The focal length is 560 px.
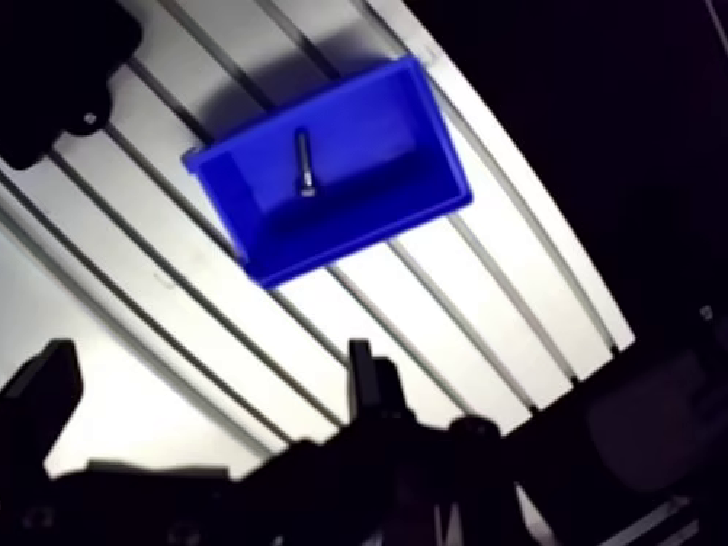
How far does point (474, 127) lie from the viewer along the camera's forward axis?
1.334ft

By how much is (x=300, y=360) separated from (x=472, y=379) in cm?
15.9

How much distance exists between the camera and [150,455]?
0.499m

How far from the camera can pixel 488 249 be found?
0.446 m

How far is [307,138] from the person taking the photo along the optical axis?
0.399 meters

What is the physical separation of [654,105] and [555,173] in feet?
1.206

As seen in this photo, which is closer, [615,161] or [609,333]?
[609,333]

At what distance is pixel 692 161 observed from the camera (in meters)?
1.417

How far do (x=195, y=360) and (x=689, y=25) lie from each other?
153.9 cm

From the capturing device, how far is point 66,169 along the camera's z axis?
0.395m

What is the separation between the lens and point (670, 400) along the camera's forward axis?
3.669ft

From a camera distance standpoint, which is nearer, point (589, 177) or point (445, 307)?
point (445, 307)

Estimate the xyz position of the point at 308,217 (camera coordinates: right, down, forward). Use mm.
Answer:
(-41, -42, 417)

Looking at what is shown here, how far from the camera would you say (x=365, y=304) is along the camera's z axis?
465mm

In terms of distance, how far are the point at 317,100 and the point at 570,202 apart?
1258 millimetres

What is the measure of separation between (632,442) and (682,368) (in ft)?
0.694

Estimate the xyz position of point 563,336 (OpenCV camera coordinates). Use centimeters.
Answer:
(18.4, 5.7, 48.9)

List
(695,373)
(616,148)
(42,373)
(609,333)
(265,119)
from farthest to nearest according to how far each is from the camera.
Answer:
(616,148), (695,373), (609,333), (265,119), (42,373)

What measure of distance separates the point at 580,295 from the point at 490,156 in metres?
0.159

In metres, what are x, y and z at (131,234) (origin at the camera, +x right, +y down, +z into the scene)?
(-0.187, -0.032, 0.423)

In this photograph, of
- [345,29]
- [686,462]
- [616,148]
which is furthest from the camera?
[616,148]

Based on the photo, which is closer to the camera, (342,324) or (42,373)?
(42,373)

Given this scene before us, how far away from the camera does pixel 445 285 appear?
0.456m
